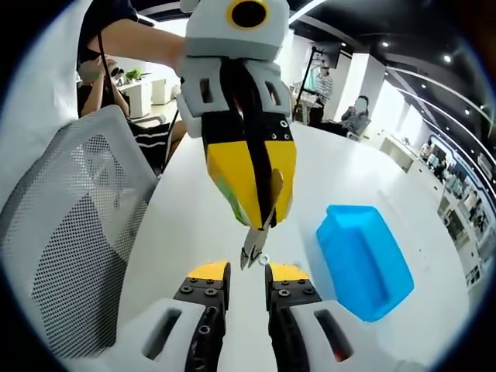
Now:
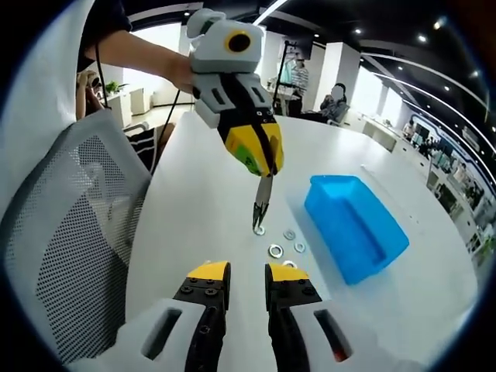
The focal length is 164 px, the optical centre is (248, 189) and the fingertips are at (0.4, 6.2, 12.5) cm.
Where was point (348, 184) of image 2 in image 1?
[364, 215]
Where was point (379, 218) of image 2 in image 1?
[389, 256]
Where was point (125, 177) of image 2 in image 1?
[129, 180]
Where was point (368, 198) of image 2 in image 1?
[381, 230]
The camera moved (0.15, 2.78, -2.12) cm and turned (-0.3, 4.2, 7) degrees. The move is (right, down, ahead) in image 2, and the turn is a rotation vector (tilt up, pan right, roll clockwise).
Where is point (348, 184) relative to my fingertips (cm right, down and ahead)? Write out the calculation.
Match in image 1: (364, 215)
Lens distortion: too large to triangulate
Depth: about 26.4 cm
Right of the camera: about 18.5 cm
Down from the camera: about -0.9 cm
Offset = (right, down, depth) - fingertips = (18.5, -0.9, 26.4) - (0.4, 6.2, 12.5) = (18.1, -7.1, 13.9) cm
Is that point where the fingertips would close? no
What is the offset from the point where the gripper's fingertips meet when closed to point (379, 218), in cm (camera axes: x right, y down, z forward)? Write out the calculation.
Match in image 1: (389, 256)
Lens distortion: too large to triangulate
Depth: about 20.7 cm
Right of the camera: about 21.9 cm
Down from the camera: about 4.9 cm
Offset = (right, down, depth) - fingertips = (21.9, 4.9, 20.7) - (0.4, 6.2, 12.5) = (21.5, -1.3, 8.2) cm
Is that point where the fingertips would close? no
